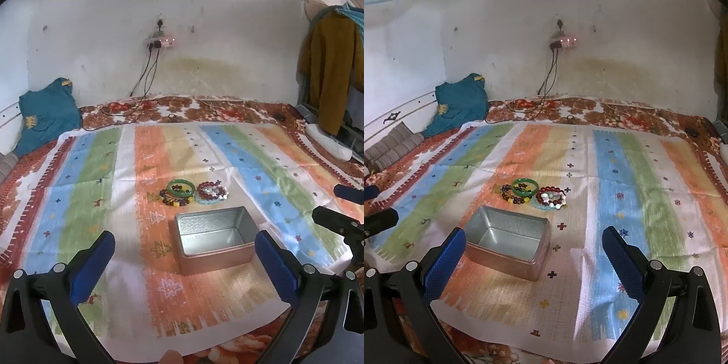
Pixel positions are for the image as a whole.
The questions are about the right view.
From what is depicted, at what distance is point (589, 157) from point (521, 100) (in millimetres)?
758

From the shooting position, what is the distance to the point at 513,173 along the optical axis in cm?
51.0

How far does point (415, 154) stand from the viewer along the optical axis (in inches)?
26.43

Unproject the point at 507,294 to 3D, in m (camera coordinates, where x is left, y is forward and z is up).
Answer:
(0.060, 0.231, -0.182)

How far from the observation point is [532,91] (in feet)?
3.453

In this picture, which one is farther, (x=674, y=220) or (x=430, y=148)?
(x=430, y=148)

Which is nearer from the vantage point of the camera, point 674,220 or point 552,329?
point 552,329

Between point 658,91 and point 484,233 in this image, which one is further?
point 658,91

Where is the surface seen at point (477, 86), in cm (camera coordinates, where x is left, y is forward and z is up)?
(48.9, 104.5, 69.8)

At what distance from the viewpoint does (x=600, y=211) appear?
0.381 metres

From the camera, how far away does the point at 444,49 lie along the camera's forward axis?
0.920 metres

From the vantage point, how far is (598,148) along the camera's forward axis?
0.619 meters

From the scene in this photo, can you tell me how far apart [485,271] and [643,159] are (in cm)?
60.2

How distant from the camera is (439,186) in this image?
0.467m

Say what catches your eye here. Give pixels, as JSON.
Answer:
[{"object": "green bangle", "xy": [524, 186]}, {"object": "dark multicoloured bead bracelet", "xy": [513, 197]}]

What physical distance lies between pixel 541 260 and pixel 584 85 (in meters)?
1.036

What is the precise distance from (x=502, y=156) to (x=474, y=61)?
0.978 metres

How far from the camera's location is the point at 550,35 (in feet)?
2.547
